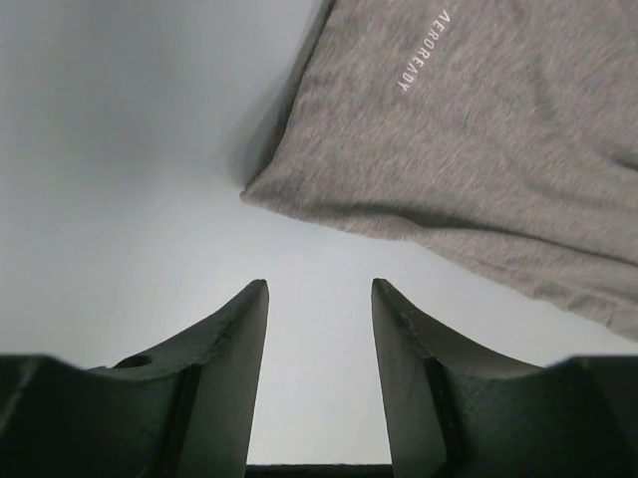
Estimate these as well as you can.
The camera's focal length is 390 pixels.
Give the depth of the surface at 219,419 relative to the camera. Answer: 8.1 cm
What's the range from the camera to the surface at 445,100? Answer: 19.4 cm
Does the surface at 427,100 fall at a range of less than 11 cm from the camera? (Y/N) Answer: N
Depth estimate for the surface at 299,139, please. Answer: 18.2 cm
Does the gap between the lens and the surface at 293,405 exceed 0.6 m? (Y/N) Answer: N
